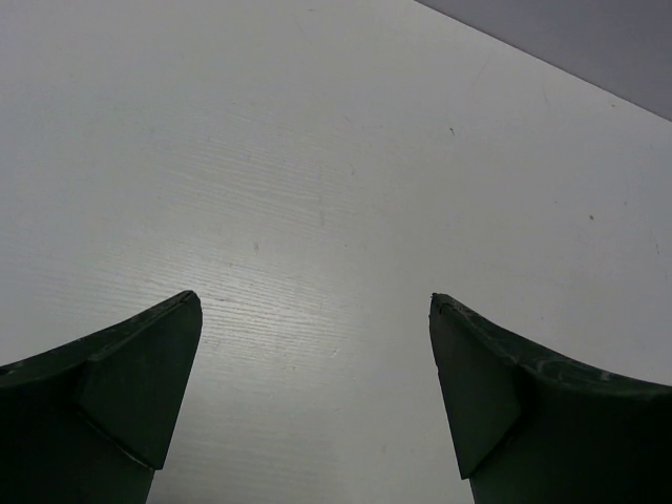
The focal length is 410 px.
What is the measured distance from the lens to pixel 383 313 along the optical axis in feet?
1.178

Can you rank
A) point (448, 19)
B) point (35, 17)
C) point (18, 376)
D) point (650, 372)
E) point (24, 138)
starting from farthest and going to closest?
point (448, 19), point (650, 372), point (35, 17), point (24, 138), point (18, 376)

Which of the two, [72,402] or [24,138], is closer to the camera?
[72,402]

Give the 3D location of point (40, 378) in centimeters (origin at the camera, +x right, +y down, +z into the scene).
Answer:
(-4.9, 2.1, 6.9)

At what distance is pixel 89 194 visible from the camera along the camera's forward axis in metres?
0.303

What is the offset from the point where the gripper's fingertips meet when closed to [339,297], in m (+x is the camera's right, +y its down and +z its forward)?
(0.015, 0.018, 0.200)

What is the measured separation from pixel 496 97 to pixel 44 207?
47.9cm

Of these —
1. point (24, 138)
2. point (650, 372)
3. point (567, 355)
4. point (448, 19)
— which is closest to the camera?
point (24, 138)

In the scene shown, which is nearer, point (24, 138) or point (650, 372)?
point (24, 138)

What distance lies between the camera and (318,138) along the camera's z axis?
1.272ft

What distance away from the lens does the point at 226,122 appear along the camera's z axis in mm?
359

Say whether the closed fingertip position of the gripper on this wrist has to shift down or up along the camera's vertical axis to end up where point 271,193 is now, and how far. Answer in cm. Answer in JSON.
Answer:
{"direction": "up", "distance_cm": 7.0}

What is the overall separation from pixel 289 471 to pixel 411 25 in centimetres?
47.9

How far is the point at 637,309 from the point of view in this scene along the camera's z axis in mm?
474

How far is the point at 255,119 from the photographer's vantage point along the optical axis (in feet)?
1.214

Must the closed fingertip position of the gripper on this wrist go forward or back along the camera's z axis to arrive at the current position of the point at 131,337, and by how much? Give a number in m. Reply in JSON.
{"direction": "back", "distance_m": 0.052}

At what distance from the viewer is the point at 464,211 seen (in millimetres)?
424

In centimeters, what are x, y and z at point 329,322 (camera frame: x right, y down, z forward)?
(0.1, 5.5, 33.9)

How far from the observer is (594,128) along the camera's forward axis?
54.6 cm

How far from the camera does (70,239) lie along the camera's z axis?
29.1 centimetres

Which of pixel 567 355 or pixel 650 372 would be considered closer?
pixel 567 355

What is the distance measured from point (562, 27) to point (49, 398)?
633 millimetres

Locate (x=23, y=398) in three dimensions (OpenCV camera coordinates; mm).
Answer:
(-47, 22, 63)

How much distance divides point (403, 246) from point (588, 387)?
0.324 metres

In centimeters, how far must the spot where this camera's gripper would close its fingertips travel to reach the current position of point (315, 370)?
19.0

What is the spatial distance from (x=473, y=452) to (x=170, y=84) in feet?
1.180

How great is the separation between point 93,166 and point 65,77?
80 mm
